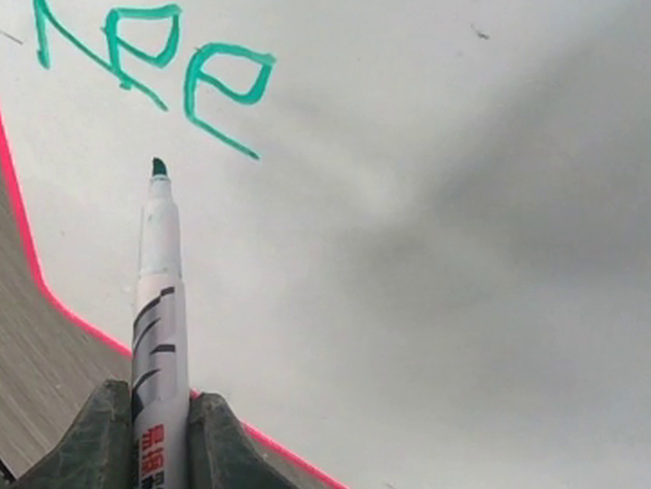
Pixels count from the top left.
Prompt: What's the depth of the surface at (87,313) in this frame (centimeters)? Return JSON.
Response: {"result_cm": 35.5}

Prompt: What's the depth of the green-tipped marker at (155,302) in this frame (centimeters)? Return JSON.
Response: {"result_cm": 14.2}

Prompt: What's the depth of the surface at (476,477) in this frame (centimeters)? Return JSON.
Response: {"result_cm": 28.9}

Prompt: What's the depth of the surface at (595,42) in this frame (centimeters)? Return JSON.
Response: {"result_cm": 14.7}

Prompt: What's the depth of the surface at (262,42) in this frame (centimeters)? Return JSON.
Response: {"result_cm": 18.0}

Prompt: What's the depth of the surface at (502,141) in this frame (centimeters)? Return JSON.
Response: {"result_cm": 17.1}

